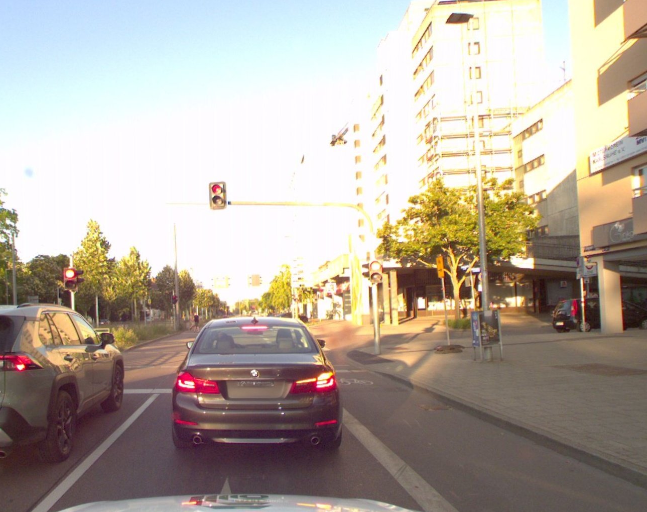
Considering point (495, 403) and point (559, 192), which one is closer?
point (495, 403)

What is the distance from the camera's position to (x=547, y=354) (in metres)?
13.7

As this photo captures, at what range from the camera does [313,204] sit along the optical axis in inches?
675

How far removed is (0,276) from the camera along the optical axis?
190 ft

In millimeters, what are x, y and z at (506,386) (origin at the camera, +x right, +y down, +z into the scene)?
(3027, 2256, 9086)

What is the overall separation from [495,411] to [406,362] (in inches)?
262

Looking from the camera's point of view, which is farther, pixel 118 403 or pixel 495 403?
pixel 495 403

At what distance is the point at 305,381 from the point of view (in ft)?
15.2

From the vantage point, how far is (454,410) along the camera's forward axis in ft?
25.4

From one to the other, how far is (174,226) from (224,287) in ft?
100

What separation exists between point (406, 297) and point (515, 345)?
36507mm

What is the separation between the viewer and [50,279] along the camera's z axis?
69.4 metres

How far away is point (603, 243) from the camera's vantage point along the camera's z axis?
1946cm

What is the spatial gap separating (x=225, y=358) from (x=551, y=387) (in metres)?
6.18

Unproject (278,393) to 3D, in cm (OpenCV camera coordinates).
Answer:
(-45, 128, 454)

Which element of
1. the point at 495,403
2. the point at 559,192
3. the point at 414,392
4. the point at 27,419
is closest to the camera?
the point at 27,419

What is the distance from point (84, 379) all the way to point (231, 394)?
216 centimetres

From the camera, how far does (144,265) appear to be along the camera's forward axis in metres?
33.1

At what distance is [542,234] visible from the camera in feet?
183

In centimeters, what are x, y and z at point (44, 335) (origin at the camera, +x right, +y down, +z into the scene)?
(-294, 80, 459)

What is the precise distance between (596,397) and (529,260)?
1342 inches

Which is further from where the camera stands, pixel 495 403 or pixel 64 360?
pixel 495 403

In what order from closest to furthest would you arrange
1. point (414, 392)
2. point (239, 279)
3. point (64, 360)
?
point (64, 360)
point (414, 392)
point (239, 279)
